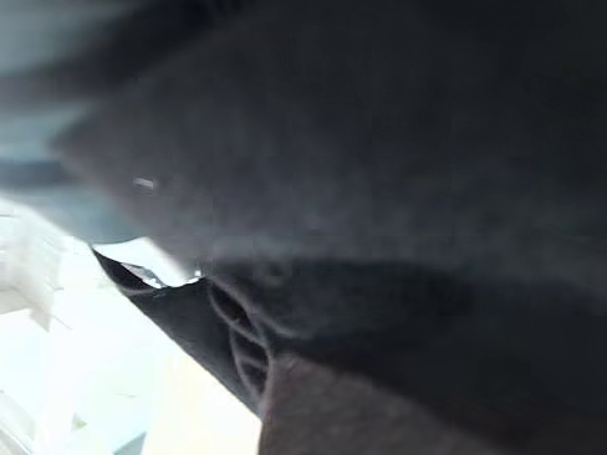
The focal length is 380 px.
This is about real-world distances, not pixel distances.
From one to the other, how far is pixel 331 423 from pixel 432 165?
0.045 m

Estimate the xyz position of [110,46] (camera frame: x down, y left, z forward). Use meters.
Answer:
(-0.030, 0.032, 0.061)

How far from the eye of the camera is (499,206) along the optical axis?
5.9 centimetres

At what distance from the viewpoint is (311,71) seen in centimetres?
6.1

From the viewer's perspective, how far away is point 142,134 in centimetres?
7.0

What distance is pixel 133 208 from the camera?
78 mm

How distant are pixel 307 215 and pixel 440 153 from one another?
0.93 inches

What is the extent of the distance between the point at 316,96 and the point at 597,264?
4.8cm

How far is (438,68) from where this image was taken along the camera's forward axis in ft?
0.189

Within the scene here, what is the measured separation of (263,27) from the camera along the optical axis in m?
0.061

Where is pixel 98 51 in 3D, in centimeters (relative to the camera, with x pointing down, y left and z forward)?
(-2.9, 3.4, 6.1)

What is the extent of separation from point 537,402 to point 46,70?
0.092 m

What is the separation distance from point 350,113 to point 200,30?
2.8 cm

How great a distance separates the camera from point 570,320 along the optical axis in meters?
0.057

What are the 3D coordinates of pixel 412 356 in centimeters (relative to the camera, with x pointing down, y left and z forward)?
(2.1, -1.8, 6.3)

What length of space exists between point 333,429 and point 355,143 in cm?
4.8

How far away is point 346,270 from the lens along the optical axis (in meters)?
0.067

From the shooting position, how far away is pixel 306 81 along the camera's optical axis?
6.2 centimetres
